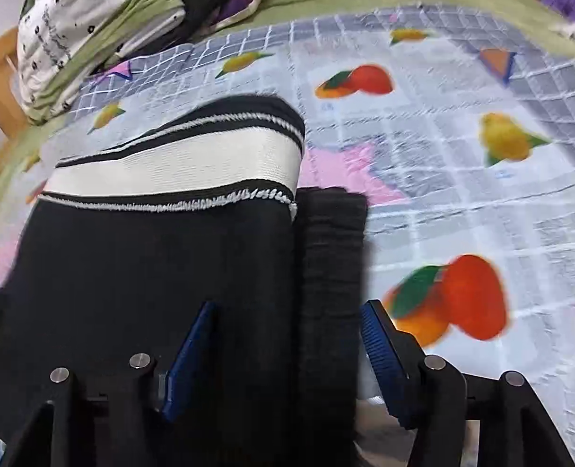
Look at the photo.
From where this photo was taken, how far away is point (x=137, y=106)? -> 37.3 cm
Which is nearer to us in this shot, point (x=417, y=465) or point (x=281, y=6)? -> point (x=417, y=465)
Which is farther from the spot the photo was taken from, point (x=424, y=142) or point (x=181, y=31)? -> point (x=181, y=31)
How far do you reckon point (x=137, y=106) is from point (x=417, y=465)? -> 48.3 cm
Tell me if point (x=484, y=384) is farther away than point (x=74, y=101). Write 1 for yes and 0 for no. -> 0
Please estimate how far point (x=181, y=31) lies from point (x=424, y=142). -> 59.0 cm
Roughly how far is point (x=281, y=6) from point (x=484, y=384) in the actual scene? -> 79.6 cm
